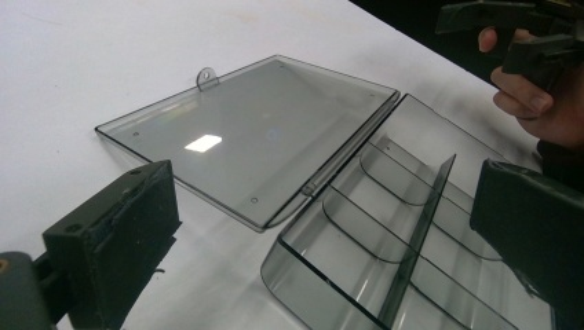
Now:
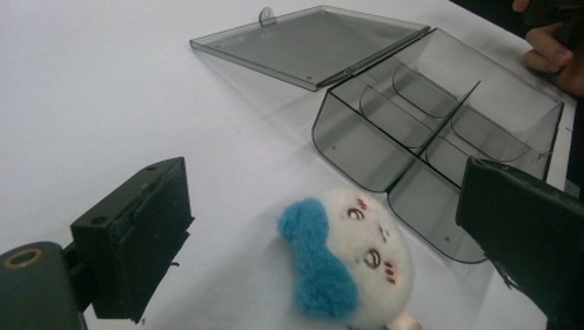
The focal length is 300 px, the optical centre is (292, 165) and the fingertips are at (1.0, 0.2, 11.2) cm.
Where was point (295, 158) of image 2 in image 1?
[241, 307]
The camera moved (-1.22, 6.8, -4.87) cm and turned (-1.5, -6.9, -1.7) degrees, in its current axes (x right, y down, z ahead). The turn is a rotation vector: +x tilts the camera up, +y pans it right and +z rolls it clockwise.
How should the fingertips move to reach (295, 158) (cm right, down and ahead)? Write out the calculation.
In image 1: (241, 307)
Lens distortion: small
With the camera's turn undone = (241, 307) rotated by (1.5, 6.9, 1.7) degrees = (274, 295)
Disparity in y = 295 - 158 = 137 px
Pixels from centre = 295 - 165 = 130 px
Depth = (focal length * move down - pixels from centre * move ahead) / disparity = (300 * 6.8 - 130 * (-4.87)) / 137 = (2040 - (-633.1)) / 137 = 2673.1 / 137 = 19.5 cm
Right of the camera = (x - centre x) * depth / focal length = (295 - 292) * 19.5 / 300 = 0.2 cm
Down from the camera = (y - centre y) * depth / focal length = (158 - 165) * 19.5 / 300 = -0.5 cm
From the fingertips = (right, down, depth) - fingertips = (0.2, -0.5, 19.5) - (1.0, 0.2, 11.2) = (-0.8, -0.7, 8.3) cm
Is that point where the fingertips would close? no
